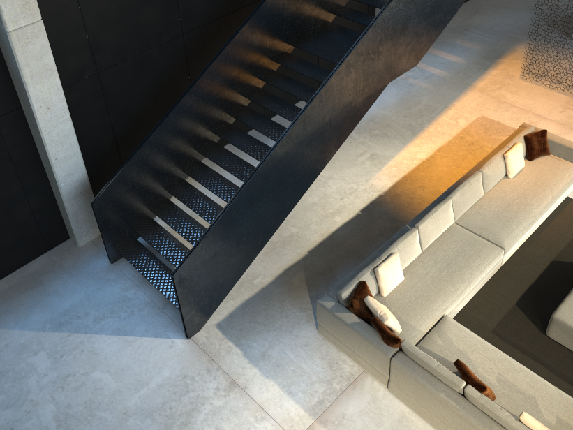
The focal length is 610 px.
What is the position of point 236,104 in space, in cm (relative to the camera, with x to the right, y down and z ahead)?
(-71, -159, 869)

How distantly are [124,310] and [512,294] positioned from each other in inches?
189

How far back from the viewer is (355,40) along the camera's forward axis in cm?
881

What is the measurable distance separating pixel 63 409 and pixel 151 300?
1.61m

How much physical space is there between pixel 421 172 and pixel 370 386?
376cm

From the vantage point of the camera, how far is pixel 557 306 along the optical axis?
23.5 feet

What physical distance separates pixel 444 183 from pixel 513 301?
7.31ft

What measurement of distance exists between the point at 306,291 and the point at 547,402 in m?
2.93

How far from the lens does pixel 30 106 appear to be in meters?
7.02

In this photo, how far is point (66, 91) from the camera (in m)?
7.62

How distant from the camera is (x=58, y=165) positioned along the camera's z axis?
7.71 meters

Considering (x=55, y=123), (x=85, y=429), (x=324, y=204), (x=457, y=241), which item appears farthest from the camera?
(x=324, y=204)

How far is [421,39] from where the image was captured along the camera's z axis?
26.7ft

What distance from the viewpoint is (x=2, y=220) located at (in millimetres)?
7907

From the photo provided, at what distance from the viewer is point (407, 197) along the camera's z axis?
359 inches

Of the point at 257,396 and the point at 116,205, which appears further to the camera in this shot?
the point at 116,205

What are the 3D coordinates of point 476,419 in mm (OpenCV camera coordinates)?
(1748, 1859, 6008)

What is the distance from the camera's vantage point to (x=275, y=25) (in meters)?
8.48

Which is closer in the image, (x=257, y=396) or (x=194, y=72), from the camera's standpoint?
(x=257, y=396)

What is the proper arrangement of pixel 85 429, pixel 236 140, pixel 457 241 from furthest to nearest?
pixel 236 140 → pixel 457 241 → pixel 85 429

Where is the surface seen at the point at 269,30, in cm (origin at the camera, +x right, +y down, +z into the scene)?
(-25, -261, 844)

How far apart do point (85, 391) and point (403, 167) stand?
5504mm

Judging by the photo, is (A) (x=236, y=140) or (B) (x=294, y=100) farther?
(B) (x=294, y=100)
